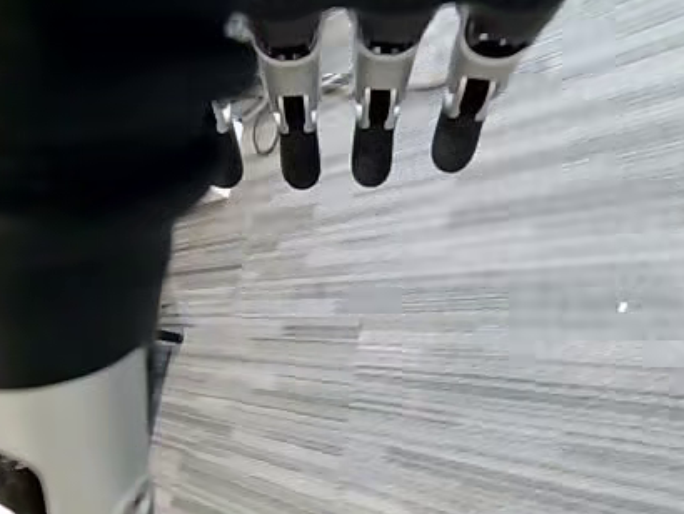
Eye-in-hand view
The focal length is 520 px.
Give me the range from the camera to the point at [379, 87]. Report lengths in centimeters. About 15.7cm
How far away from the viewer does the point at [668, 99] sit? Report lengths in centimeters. About 66.2cm
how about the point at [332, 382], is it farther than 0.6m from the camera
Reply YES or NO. YES
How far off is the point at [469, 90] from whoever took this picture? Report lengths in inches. About 6.0in
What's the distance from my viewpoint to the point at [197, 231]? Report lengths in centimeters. About 123.8cm
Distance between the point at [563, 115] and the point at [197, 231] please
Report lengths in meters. About 0.812m
